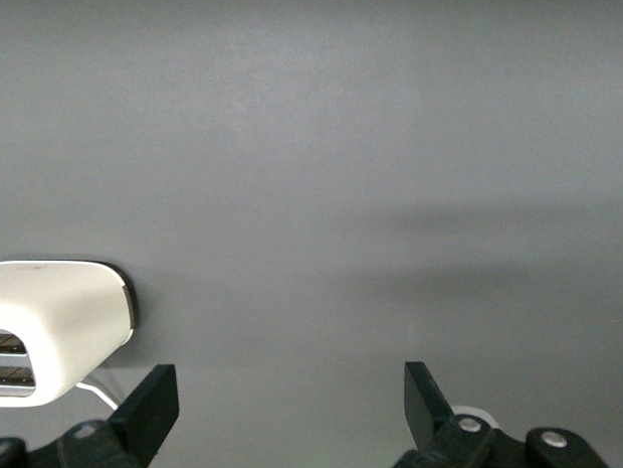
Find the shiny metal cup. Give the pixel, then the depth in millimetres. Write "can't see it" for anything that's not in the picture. can't see it
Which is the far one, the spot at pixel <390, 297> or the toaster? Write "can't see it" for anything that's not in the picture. the spot at pixel <390, 297>
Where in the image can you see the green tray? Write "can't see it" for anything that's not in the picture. can't see it
